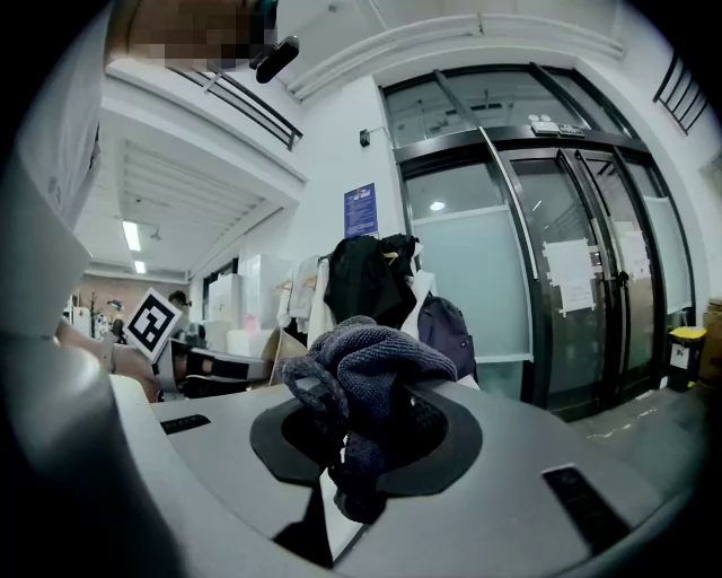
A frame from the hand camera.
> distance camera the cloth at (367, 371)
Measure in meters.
It's roughly 0.065 m from the lens.
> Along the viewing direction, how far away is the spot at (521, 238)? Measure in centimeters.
Looks like 101.9 cm.
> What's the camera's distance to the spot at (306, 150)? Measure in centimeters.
I'd estimate 178.4 cm.
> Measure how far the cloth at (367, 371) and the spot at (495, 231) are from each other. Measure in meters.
About 1.581 m apart.
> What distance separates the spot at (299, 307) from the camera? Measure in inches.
It's about 42.2 in away.
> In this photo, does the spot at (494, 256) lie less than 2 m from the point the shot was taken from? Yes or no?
Yes.
